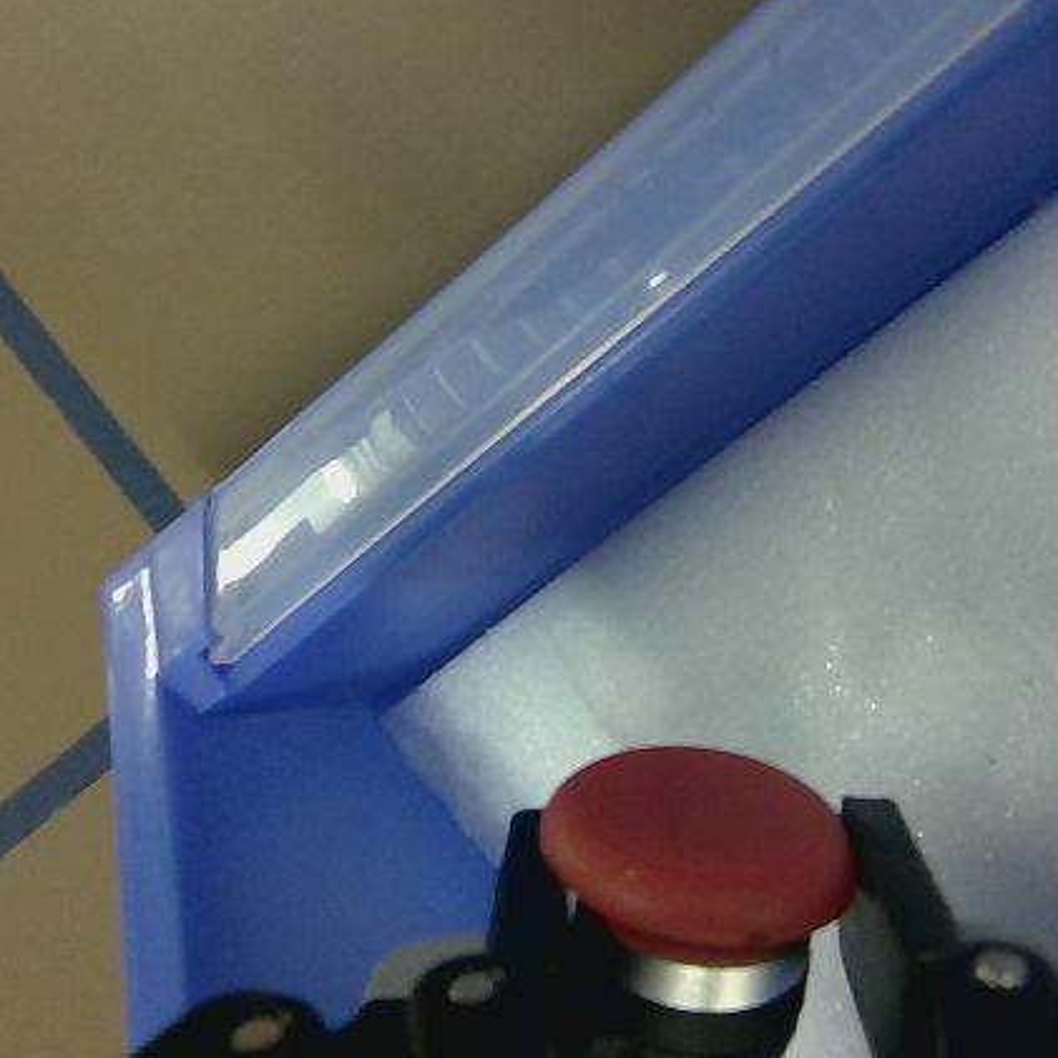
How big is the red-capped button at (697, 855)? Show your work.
Physical size ≈ 3.8 cm
Edge pixels: (544, 855), (850, 855)
Apparent size = 850 − 544 = 306 px
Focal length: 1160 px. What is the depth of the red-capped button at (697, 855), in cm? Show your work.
Depth = focal length × physical size ÷ apparent size = 1160 × 3.8 ÷ 306 = 14.4 cm
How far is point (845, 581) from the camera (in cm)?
22.1
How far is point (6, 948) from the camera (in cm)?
29.7
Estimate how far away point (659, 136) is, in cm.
19.7
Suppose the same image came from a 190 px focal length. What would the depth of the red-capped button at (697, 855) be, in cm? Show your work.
Depth = focal length × physical size ÷ apparent size = 190 × 3.8 ÷ 306 = 2.4 cm
